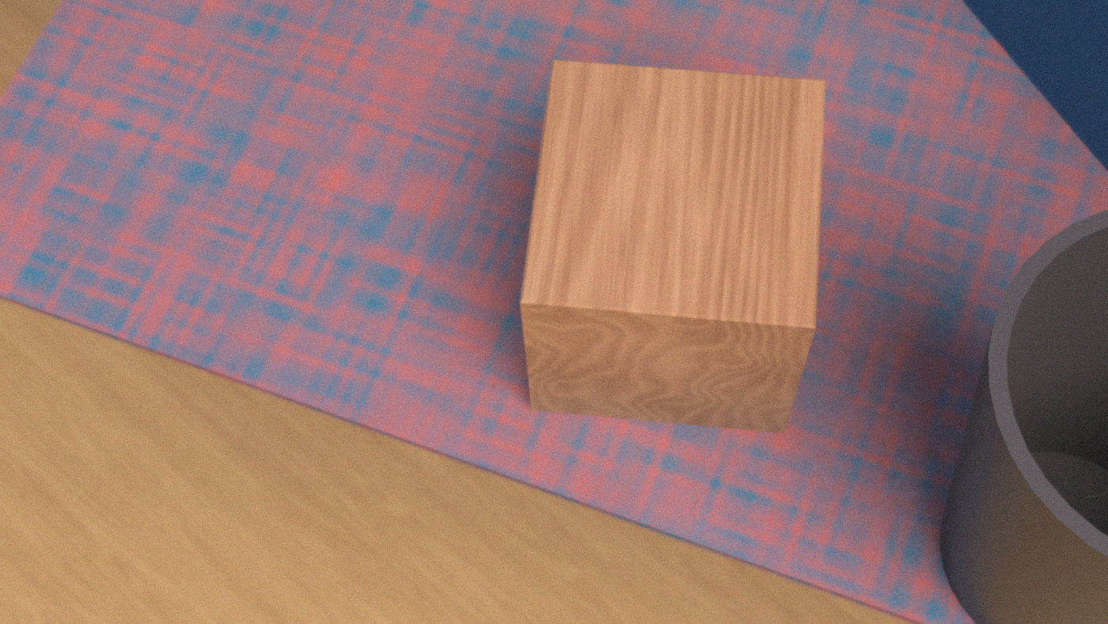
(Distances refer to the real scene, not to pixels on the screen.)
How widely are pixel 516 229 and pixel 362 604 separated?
2.447 feet

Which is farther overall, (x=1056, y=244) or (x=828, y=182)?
(x=828, y=182)

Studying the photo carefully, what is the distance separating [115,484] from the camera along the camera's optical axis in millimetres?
1112

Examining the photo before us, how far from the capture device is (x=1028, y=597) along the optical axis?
28.1 cm

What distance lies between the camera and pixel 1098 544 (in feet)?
0.78

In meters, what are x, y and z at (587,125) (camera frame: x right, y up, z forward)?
(0.007, 0.038, 0.313)

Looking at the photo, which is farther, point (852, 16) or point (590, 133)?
point (852, 16)

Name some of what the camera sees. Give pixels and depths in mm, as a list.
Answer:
- cube (673, 245): 301 mm

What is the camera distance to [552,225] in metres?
0.30

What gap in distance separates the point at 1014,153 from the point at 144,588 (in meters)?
0.84

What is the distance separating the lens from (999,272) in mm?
360

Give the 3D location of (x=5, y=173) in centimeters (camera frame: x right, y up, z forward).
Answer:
(-13.6, 3.4, 37.9)

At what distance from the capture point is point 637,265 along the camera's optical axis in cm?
29.9

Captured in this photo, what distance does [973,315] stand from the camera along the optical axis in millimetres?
355

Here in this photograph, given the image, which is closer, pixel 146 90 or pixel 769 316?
pixel 769 316

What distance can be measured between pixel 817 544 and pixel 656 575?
752 mm

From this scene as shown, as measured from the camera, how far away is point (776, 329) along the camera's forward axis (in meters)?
0.29

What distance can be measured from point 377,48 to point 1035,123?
16.6cm
